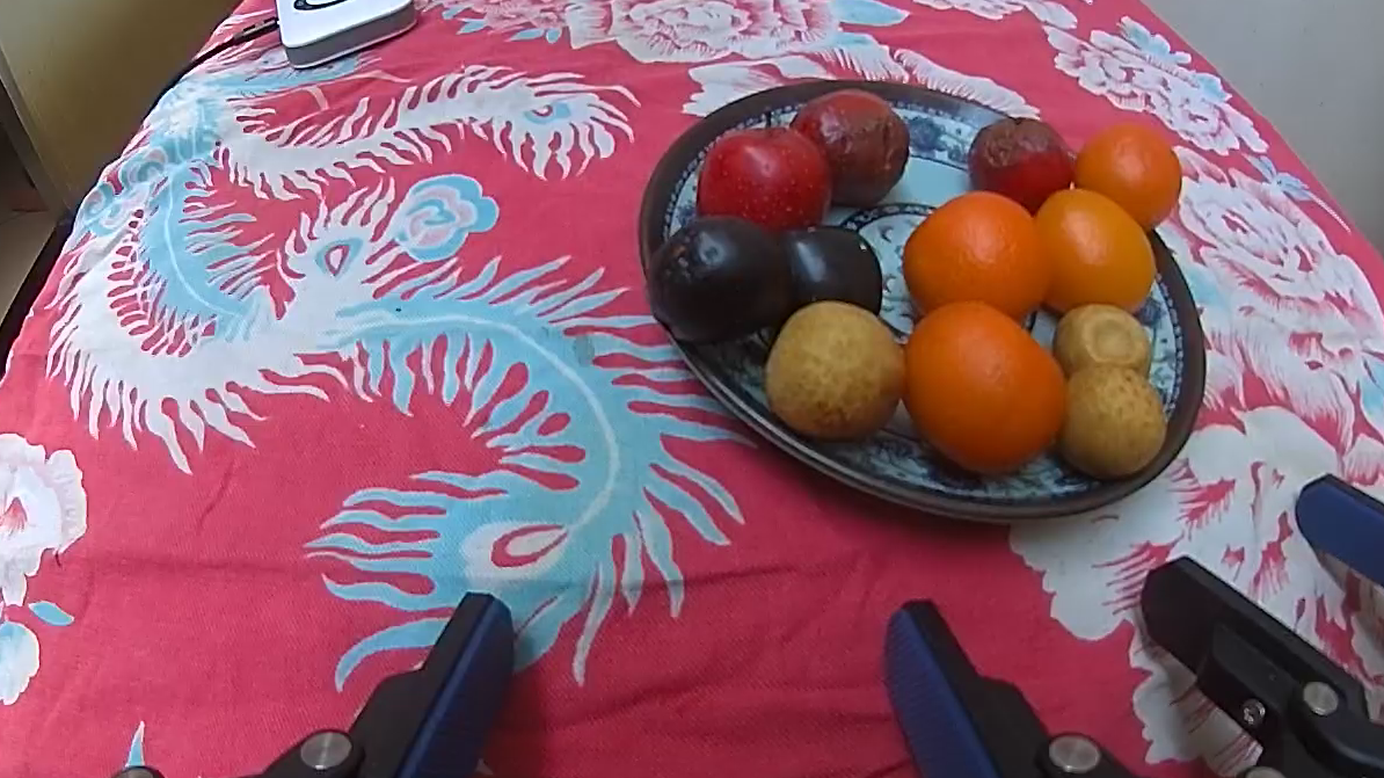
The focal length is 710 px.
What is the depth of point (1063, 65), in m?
0.262
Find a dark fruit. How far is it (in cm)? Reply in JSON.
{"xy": [862, 138], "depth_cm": 16.0}
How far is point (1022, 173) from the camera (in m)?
0.165
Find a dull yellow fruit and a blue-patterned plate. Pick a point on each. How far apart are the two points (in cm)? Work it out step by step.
Dull yellow fruit: at (837, 363), depth: about 12.1 cm
Blue-patterned plate: at (895, 463), depth: about 13.4 cm
Offset in the image plane: about 2.3 cm
Depth offset = 13.4 - 12.1 = 1.3 cm
Straight-line distance = sqrt(offset in the image plane^2 + depth offset^2) = sqrt(2.3^2 + 1.3^2) = 2.6 cm
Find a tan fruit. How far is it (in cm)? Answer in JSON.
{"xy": [1094, 337], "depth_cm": 13.8}
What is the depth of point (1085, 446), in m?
0.124
